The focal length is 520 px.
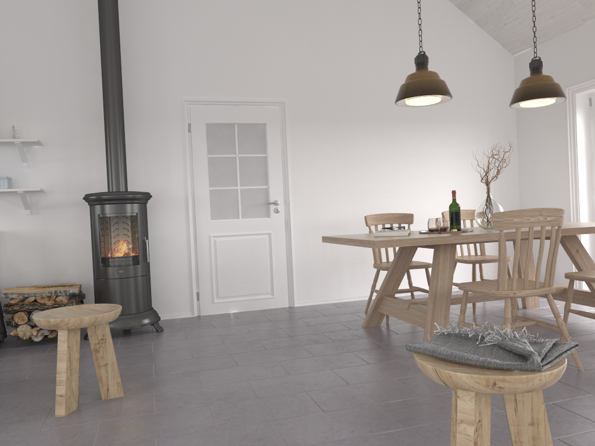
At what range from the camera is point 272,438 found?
2.15m

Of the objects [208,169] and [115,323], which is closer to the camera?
[115,323]

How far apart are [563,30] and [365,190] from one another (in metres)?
2.54

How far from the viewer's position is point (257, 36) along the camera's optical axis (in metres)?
5.09

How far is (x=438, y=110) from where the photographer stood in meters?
5.66

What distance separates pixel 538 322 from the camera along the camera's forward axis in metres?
3.04

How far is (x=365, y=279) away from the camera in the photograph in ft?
17.8

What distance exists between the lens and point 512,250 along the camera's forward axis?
5.93m

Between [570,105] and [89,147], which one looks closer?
[89,147]

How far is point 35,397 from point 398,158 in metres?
4.05

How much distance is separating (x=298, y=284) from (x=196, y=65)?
7.75 feet

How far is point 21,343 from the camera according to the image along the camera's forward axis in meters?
4.13

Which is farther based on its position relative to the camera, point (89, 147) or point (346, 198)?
point (346, 198)

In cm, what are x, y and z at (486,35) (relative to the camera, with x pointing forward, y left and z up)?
(583, -213, 212)

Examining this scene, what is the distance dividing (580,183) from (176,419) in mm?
4577

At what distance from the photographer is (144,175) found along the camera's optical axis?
480cm

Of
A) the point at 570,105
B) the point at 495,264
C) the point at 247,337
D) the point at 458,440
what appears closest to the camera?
the point at 458,440

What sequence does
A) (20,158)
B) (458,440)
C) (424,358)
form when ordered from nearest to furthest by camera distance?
(458,440)
(424,358)
(20,158)

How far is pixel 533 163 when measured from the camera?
225 inches

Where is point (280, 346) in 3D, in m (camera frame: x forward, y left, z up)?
(3.65, 0.12, -0.87)

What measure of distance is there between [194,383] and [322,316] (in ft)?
6.32

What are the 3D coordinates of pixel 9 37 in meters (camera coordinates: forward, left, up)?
(4.49, 2.51, 1.62)

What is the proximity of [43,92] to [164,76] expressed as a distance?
3.48ft
